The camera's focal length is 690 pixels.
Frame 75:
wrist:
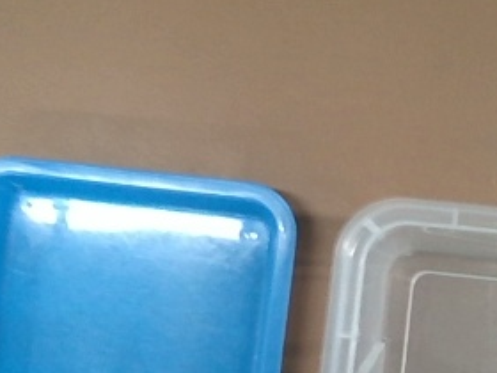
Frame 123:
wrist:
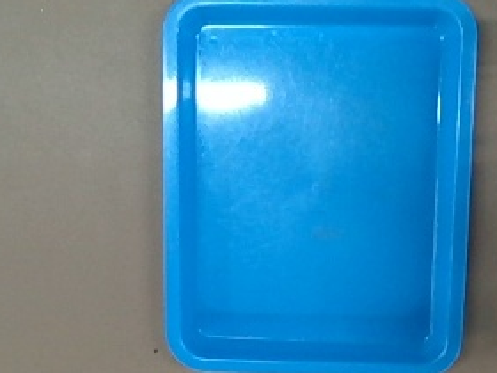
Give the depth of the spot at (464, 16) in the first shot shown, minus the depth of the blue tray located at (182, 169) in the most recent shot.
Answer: -109 mm
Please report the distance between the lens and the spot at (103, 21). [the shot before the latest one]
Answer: 574 mm
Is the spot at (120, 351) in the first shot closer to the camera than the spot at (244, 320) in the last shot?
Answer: yes
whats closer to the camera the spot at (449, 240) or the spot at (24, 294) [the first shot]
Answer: the spot at (449, 240)
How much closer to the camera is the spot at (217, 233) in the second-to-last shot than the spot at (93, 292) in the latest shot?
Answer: 118 mm
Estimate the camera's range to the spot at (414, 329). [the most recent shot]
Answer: 620 mm
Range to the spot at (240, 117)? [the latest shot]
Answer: 629 mm
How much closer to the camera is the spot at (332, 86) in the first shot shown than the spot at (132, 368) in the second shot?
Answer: 127 mm
